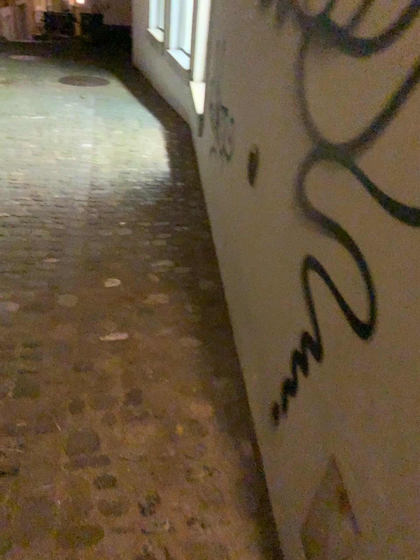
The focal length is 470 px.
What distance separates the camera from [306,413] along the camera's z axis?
3.31 ft

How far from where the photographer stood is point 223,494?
1.28 meters

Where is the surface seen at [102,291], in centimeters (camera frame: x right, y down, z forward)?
(-48, 8, 212)

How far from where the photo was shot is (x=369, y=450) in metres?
0.72

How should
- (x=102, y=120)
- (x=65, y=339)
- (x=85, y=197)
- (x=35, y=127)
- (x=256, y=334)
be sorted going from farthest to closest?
(x=102, y=120), (x=35, y=127), (x=85, y=197), (x=65, y=339), (x=256, y=334)

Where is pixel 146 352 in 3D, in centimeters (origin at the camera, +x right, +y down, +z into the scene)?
(-24, 30, 177)

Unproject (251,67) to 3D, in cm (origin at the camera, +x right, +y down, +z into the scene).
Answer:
(17, -81, 184)

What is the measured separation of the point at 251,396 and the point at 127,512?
1.83 ft

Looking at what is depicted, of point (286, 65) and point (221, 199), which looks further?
point (221, 199)

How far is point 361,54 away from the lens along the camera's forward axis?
81 cm

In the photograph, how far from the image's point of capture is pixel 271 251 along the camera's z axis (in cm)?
143

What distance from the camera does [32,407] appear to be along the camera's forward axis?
151 centimetres

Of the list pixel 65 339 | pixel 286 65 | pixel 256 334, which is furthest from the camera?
pixel 65 339

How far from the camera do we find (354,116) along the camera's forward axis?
82 centimetres

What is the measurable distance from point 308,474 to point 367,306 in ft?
1.47

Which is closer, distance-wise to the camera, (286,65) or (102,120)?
(286,65)

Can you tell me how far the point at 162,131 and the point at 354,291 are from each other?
4067mm

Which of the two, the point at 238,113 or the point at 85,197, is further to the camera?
the point at 85,197

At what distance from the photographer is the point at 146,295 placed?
2.10m

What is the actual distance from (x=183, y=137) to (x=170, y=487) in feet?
11.8

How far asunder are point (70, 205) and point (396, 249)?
253cm

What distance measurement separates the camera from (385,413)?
67cm

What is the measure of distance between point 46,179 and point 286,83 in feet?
7.88
